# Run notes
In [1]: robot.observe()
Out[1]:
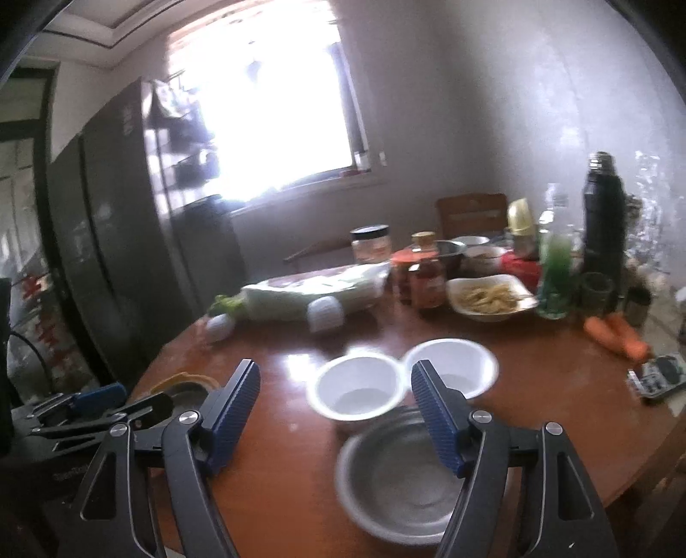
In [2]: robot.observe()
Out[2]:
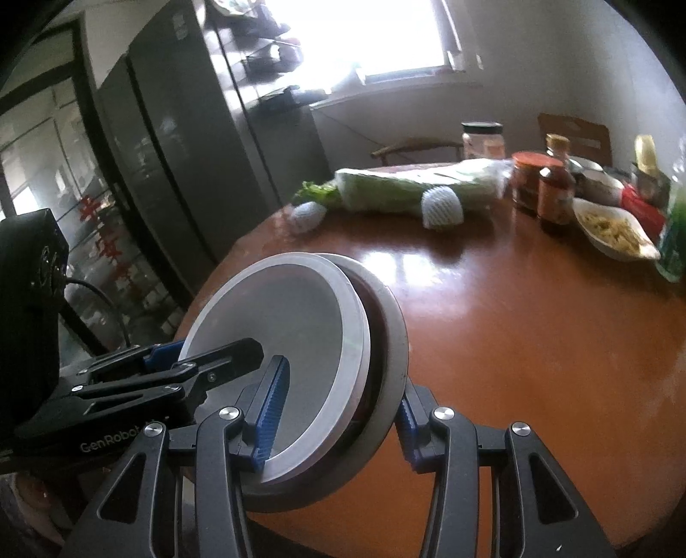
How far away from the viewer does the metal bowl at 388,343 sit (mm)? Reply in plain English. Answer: The estimated depth of the metal bowl at 388,343 from the camera is 101 mm.
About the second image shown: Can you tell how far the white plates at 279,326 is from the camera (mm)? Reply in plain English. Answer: The range from the camera to the white plates at 279,326 is 153 mm.
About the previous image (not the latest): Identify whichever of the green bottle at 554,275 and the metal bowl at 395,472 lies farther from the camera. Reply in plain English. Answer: Measured from the camera, the farther of the green bottle at 554,275 and the metal bowl at 395,472 is the green bottle.
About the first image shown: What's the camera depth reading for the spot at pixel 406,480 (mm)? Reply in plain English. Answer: The range from the camera to the spot at pixel 406,480 is 202 mm.
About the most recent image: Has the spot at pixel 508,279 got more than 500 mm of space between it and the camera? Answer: No.
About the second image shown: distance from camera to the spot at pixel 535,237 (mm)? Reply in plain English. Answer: The distance from the camera to the spot at pixel 535,237 is 312 mm.
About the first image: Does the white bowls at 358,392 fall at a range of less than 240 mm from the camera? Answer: No.
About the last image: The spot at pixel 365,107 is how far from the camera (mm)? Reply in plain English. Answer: Looking through the camera, the spot at pixel 365,107 is about 1126 mm away.
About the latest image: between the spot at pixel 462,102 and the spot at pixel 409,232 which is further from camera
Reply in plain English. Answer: When the spot at pixel 462,102 and the spot at pixel 409,232 are compared by camera distance, the farther is the spot at pixel 462,102.
